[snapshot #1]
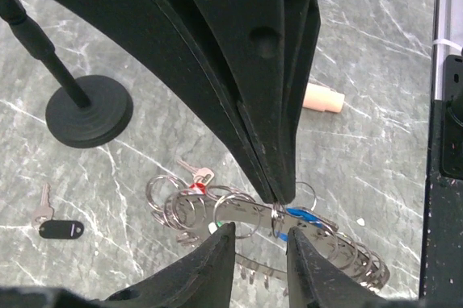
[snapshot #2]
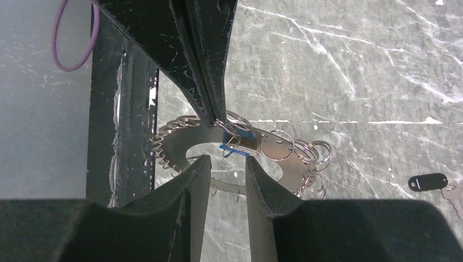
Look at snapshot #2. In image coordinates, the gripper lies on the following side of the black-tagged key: left.
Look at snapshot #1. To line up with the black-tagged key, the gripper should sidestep left.
